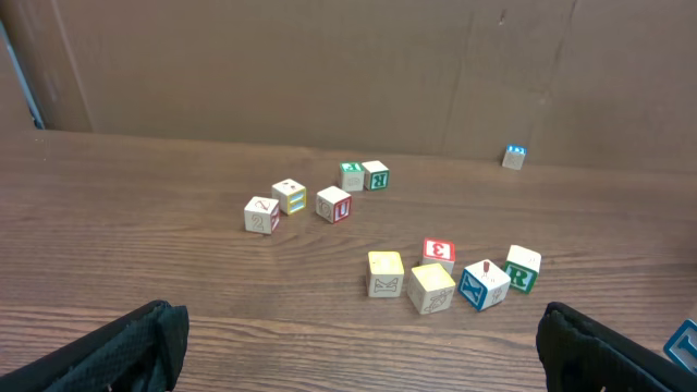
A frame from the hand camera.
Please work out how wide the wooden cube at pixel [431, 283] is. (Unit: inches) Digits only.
1.7
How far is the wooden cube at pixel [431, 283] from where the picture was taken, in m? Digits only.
0.306
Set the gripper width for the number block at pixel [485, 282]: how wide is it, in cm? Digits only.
4.4
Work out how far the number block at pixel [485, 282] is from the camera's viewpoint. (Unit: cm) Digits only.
31.2
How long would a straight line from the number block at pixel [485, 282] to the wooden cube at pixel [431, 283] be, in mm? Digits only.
49
